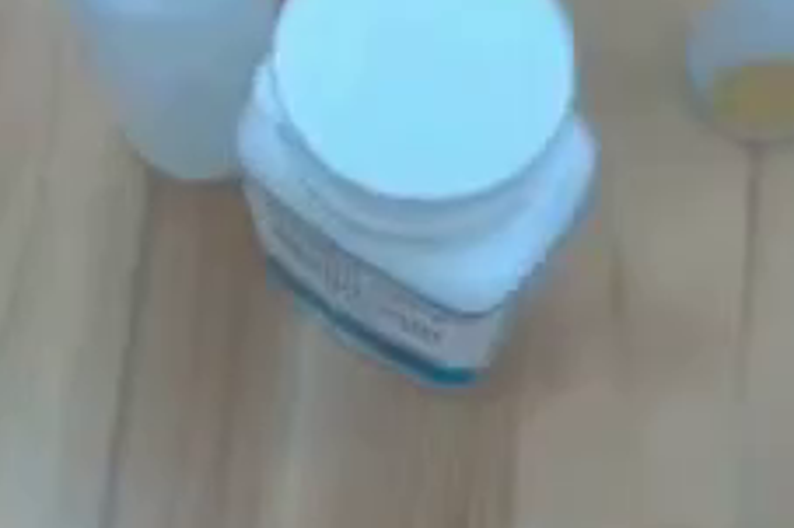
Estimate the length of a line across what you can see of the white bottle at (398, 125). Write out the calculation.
Physical span ≈ 4.6 cm
Endpoints: (274, 51), (568, 228)
Apparent span = √((568 − 274)² + (228 − 51)²) = 343 px
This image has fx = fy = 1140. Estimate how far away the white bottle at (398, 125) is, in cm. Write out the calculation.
Depth = focal length × physical span / apparent span = 1140 × 4.6 / 343 = 15.3 cm
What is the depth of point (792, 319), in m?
0.23
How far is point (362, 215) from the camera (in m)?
0.15
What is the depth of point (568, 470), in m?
0.22
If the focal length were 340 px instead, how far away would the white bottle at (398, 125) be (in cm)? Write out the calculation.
Depth = focal length × physical span / apparent span = 340 × 4.6 / 343 = 4.6 cm
